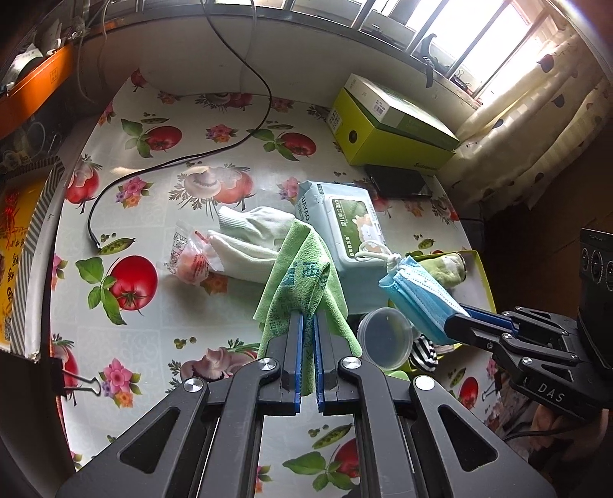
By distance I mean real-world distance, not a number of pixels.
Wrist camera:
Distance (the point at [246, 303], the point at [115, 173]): 28.8 cm.
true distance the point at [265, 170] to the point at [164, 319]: 26.0 cm.
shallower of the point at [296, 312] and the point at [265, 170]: The point at [296, 312].
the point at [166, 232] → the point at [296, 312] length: 23.2 cm.
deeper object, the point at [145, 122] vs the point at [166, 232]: The point at [145, 122].
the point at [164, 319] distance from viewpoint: 22.3 cm.
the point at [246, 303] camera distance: 26.2 cm.
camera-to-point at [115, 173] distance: 25.8 cm.
